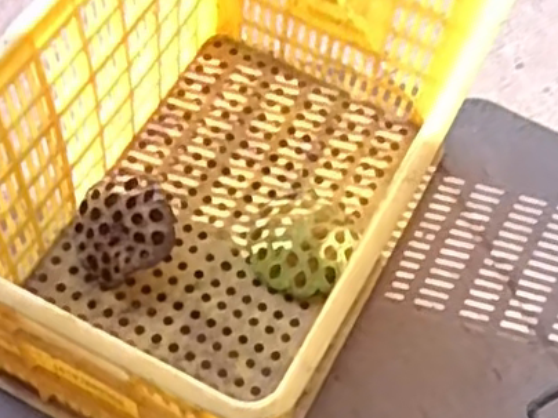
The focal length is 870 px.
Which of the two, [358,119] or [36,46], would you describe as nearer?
[36,46]

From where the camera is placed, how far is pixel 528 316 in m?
1.004

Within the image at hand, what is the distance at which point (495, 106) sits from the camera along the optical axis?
1.155 metres

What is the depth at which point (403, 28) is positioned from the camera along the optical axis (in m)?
1.002

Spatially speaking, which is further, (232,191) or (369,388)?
(232,191)

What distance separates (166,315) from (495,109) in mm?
514

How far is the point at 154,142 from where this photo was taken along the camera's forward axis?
1.073m

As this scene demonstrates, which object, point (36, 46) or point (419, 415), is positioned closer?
point (36, 46)

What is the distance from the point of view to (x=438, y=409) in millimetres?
944

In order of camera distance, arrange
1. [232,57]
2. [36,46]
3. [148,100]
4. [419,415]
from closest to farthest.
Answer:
[36,46]
[419,415]
[148,100]
[232,57]

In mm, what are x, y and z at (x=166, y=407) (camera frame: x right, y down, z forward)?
(-92, 162, 700)

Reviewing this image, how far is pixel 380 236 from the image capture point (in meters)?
0.672

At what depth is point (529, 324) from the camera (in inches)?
39.24

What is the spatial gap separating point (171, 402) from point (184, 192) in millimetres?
401

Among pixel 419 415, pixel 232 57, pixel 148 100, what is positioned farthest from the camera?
pixel 232 57

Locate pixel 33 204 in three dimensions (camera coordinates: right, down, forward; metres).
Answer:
(-0.256, -0.004, 0.909)

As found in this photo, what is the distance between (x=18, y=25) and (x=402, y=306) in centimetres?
51.0

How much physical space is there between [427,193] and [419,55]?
16.6cm

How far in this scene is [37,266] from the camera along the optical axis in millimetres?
977

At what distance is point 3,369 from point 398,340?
0.429 m

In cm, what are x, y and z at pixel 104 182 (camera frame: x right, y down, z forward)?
(-19.8, -2.9, 98.9)

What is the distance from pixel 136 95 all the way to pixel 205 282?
0.233 m

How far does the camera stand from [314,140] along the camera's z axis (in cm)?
109.8
